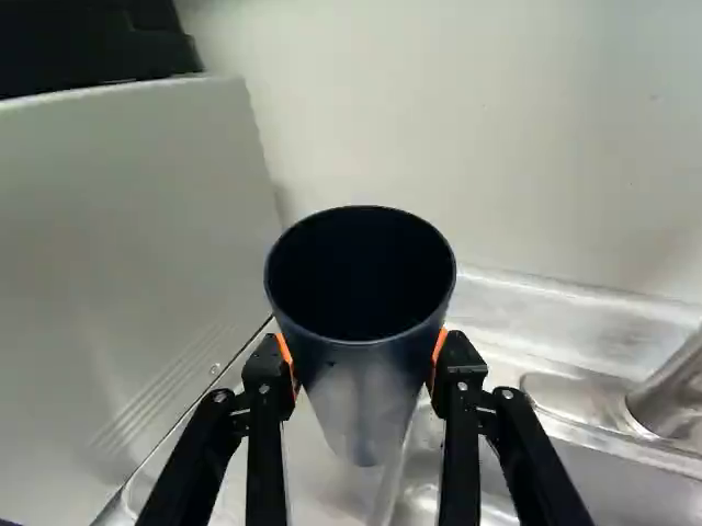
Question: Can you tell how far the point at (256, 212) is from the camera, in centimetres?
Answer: The point at (256, 212) sits about 32.6 cm away.

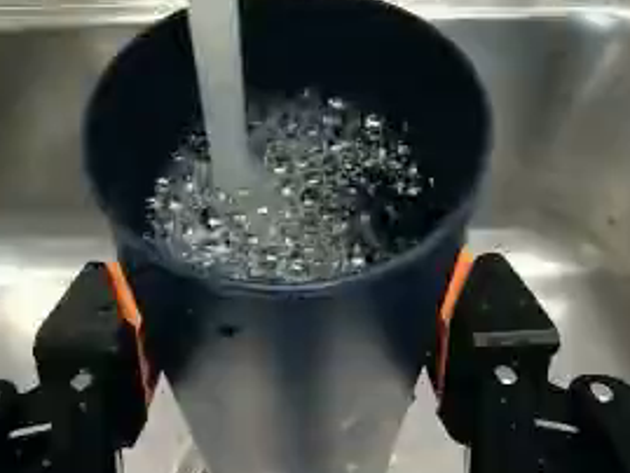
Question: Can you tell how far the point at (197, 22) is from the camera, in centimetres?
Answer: The point at (197, 22) sits about 11.4 cm away.

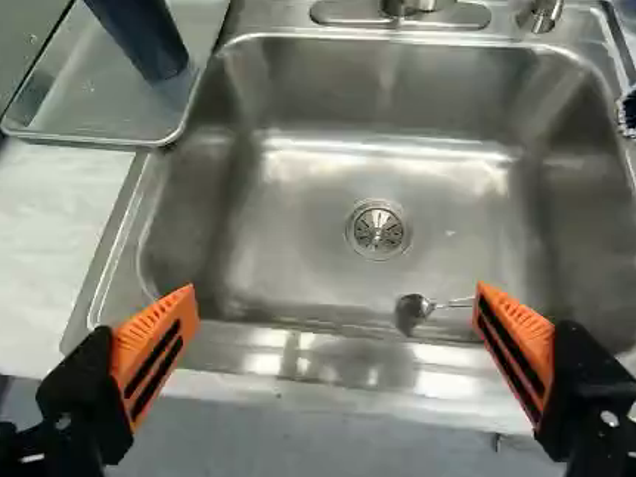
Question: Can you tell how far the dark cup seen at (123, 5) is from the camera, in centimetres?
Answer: The dark cup seen at (123, 5) sits about 37.0 cm away.

